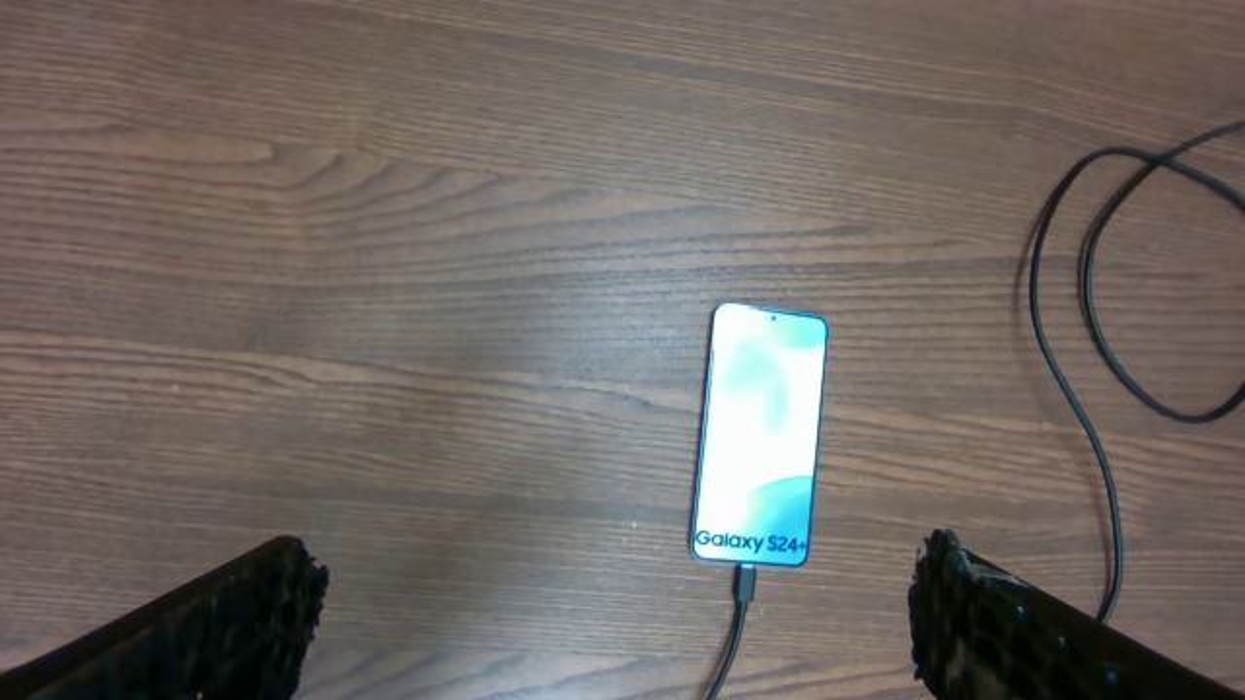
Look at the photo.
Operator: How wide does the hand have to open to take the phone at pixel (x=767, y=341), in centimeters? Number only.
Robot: 7.4
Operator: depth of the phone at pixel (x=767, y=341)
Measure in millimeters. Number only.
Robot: 400
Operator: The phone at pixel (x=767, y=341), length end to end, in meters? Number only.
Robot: 0.158
